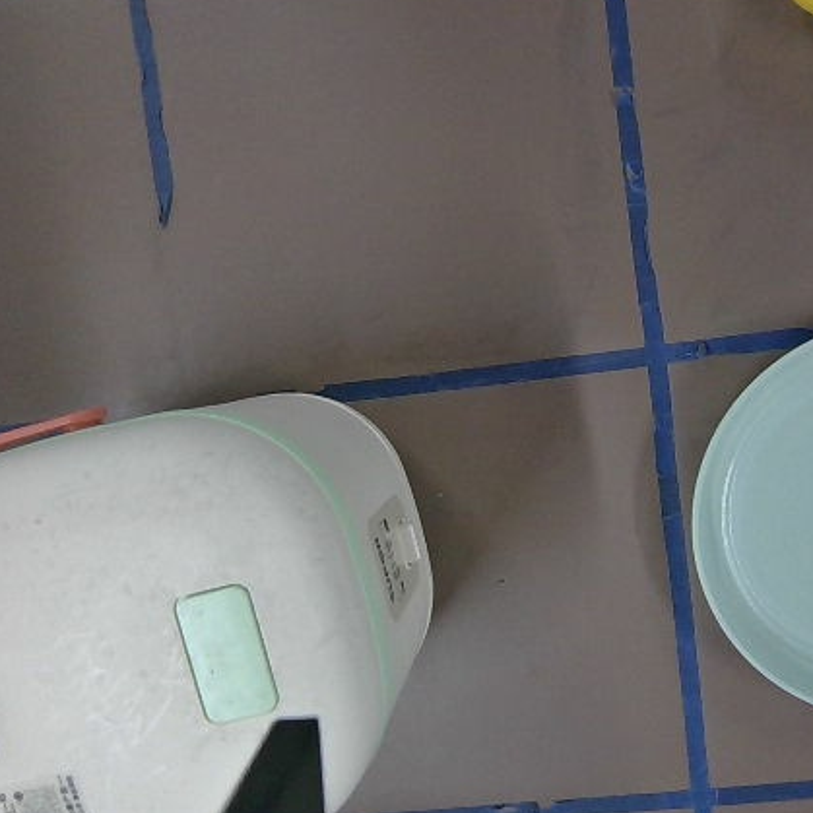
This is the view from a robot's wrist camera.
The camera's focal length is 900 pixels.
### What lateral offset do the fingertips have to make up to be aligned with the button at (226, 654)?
The left/right gap between the gripper fingers and the button at (226, 654) measures 112mm to the left.

